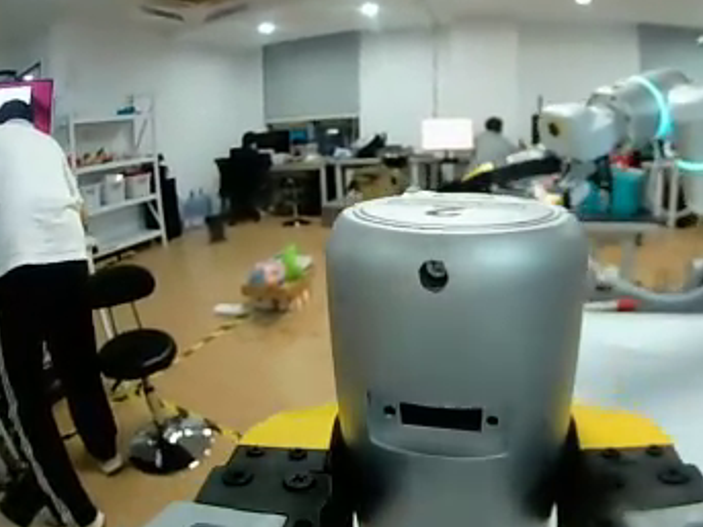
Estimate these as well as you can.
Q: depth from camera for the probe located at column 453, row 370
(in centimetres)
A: 6.9 cm
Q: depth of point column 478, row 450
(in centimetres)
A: 7.1 cm
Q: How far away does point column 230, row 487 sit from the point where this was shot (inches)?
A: 2.9 in
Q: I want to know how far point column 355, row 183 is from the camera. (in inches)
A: 158.6 in
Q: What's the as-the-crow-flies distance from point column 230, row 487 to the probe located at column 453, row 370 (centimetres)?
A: 4.8 cm
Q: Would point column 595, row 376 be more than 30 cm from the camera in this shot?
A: yes
